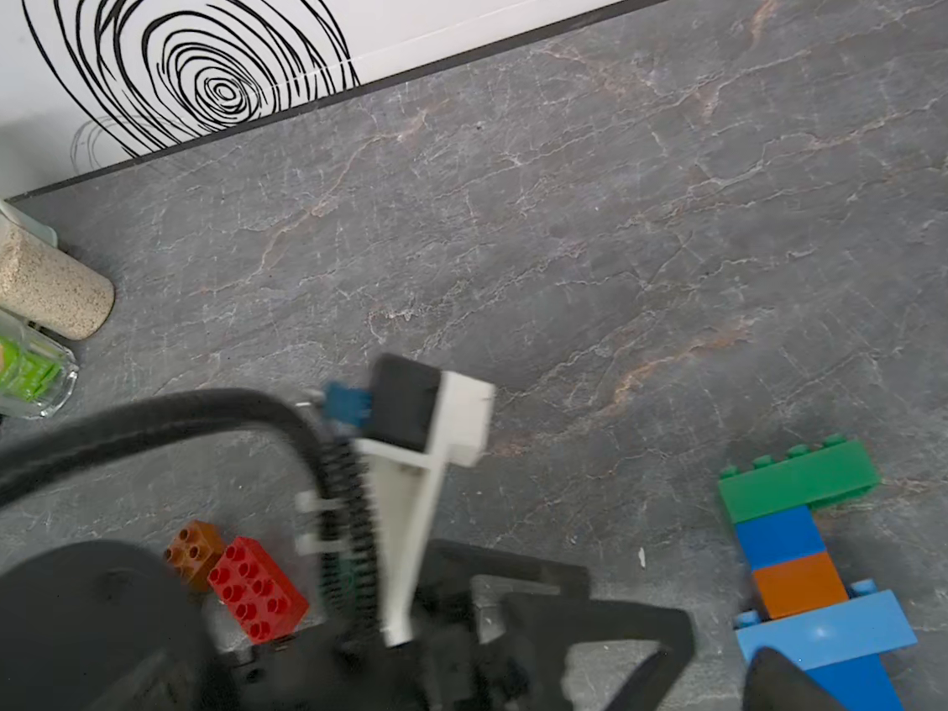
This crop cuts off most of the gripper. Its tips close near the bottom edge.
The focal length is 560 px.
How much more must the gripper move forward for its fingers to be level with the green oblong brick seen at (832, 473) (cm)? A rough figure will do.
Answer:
14 centimeters
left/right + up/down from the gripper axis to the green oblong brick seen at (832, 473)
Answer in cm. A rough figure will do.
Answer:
right 16 centimeters and down 7 centimeters
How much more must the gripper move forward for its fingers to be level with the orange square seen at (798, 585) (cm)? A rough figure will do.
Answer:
11 centimeters
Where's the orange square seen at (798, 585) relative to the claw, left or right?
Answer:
right
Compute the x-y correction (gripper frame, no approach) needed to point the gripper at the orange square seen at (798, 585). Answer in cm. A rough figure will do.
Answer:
right 14 centimeters and down 10 centimeters
